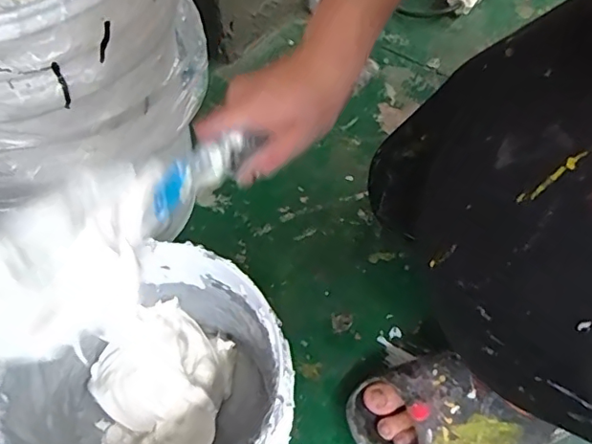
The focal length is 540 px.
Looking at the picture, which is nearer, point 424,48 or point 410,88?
point 410,88

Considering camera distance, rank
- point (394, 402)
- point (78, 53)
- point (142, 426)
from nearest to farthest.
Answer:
1. point (78, 53)
2. point (142, 426)
3. point (394, 402)

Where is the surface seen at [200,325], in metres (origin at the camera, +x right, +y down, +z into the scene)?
(-0.104, 0.113, 0.580)

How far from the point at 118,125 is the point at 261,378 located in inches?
11.18

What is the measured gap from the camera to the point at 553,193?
0.549 ft

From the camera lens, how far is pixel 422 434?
0.525 m

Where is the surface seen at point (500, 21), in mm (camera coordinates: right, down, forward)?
(371, -364, 993)

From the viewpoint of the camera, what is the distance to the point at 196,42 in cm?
58.9

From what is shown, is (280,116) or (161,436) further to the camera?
(161,436)

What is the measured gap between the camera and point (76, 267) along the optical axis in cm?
26.3

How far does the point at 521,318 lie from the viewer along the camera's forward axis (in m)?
0.176

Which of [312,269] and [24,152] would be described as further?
[312,269]

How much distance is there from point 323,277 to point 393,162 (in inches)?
6.81

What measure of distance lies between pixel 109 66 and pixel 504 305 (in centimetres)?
35.8

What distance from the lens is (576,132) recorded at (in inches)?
6.60

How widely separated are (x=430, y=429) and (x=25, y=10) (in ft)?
1.622

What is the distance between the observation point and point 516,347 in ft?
0.602

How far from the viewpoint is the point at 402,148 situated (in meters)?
0.591

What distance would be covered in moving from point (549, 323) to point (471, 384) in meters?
0.383

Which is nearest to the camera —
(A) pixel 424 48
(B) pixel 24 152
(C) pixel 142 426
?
(B) pixel 24 152

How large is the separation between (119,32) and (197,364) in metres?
0.317

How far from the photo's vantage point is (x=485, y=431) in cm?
51.5

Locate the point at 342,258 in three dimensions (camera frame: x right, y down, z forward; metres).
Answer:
(0.060, 0.047, 0.692)
